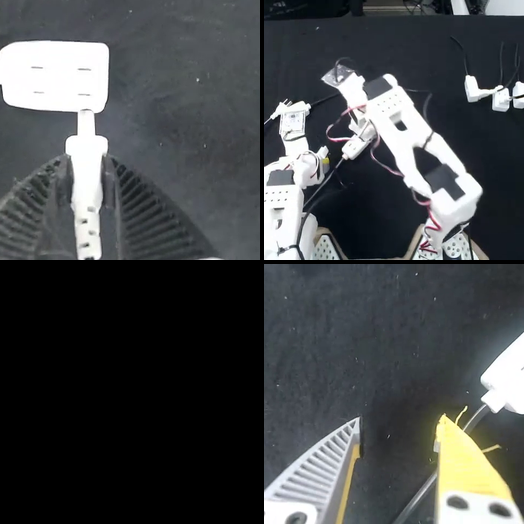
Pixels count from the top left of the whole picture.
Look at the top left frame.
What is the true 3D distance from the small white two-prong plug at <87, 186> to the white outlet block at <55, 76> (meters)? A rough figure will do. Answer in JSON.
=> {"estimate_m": 0.06}
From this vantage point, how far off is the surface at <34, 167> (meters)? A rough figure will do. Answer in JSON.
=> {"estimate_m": 0.19}
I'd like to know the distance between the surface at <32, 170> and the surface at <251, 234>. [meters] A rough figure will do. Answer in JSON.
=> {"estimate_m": 0.14}
